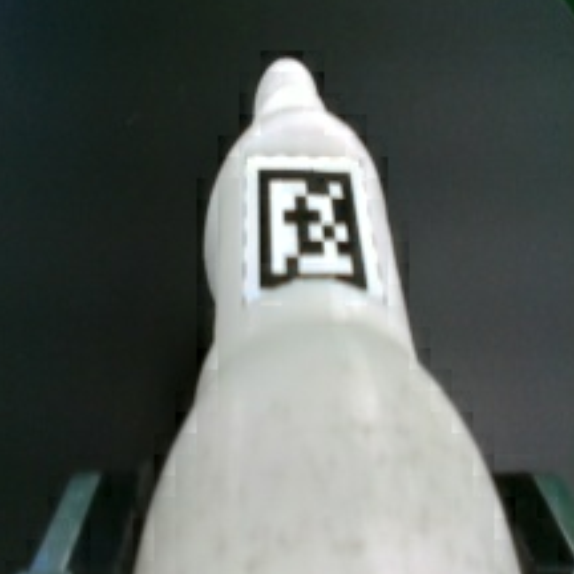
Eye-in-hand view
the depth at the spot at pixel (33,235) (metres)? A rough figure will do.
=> around 0.13 m
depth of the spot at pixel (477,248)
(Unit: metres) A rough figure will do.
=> around 0.14 m
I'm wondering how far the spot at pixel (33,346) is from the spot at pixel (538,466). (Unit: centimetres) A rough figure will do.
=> around 14 cm
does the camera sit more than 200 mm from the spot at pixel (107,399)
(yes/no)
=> no
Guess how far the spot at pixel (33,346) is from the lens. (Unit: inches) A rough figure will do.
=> around 5 in
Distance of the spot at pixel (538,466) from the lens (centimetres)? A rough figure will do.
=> around 11 cm
